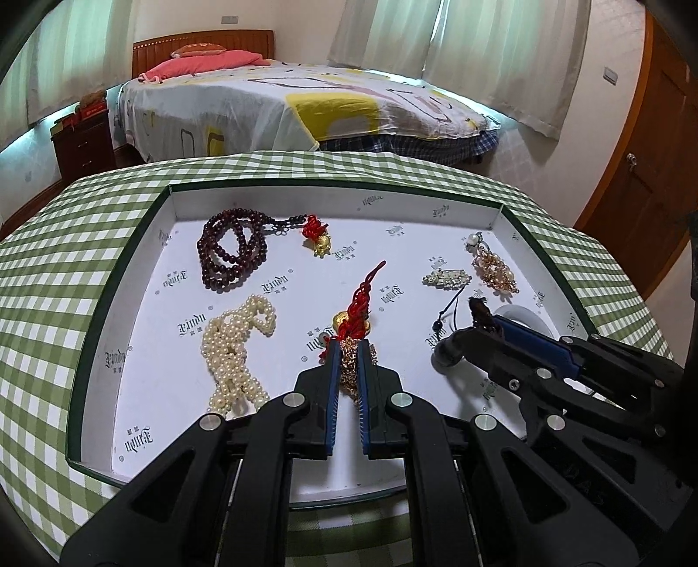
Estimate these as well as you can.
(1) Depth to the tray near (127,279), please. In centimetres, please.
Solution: 12.3 centimetres
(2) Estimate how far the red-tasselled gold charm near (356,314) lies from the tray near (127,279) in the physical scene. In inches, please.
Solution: 5.6 inches
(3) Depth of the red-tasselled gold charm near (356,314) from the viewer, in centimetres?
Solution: 14.5 centimetres
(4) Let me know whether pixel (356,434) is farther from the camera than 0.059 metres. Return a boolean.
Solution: true
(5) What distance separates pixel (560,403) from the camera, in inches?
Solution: 2.5 inches
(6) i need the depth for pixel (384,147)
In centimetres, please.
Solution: 53.7 centimetres
